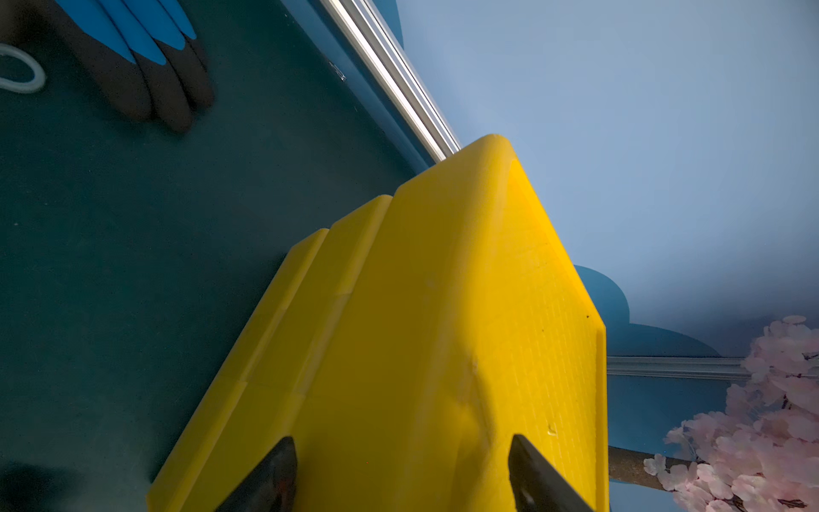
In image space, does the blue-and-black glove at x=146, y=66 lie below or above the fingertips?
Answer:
above
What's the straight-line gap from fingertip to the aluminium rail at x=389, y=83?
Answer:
14.2 in
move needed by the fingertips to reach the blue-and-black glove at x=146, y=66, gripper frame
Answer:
left: 7.3 in, up: 4.7 in, forward: 7.2 in
